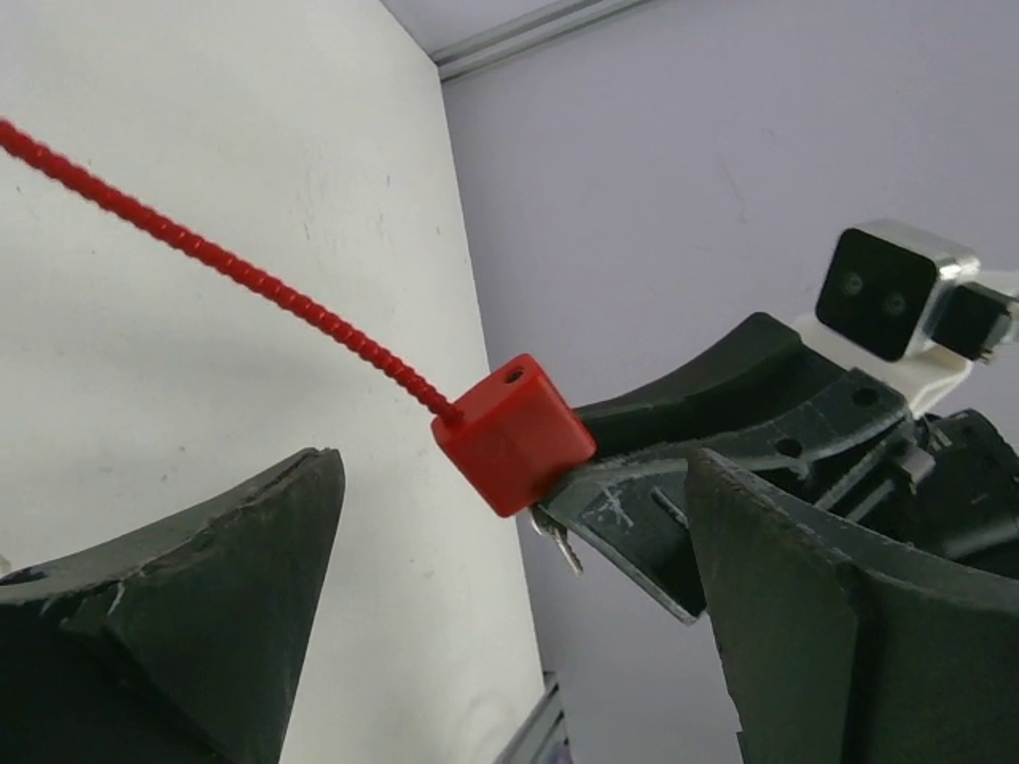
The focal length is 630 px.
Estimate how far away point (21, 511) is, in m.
0.22
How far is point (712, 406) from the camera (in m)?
0.21
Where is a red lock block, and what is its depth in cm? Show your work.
Pixel: (518, 438)
Endpoints: (473, 386), (553, 483)
Size in pixels = sqrt((553 - 473)^2 + (483 - 386)^2) = 126 px
Real size: about 3.4 cm
Depth = focal length * real size / size in pixels = 630 * 3.4 / 126 = 17.0 cm
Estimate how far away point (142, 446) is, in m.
0.27
